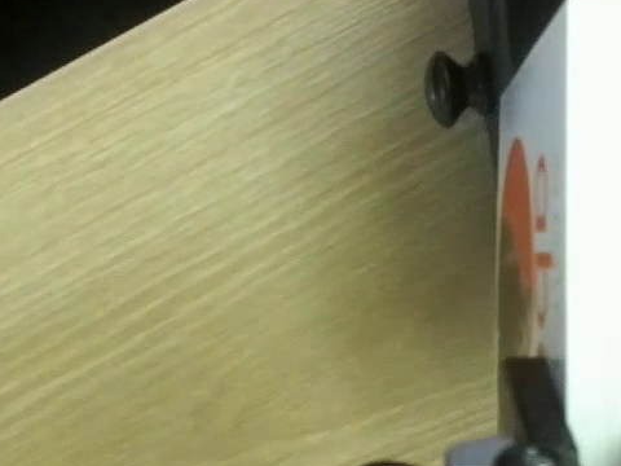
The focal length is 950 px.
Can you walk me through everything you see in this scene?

A light wood-grain surface fills most of the view, with dark areas at the upper left and upper right. On the right is a white object with orange-red markings, next to a dark knob-like part. More dark and grey parts poke in along the bottom edge.

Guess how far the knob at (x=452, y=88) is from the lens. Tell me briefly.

Around 29.9 centimetres.

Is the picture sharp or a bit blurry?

A bit blurry.

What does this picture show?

It shows a close view of a pale wood-grain surface with a white object bearing orange-red markings and some dark parts along the right side.

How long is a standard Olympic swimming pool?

50 metres.

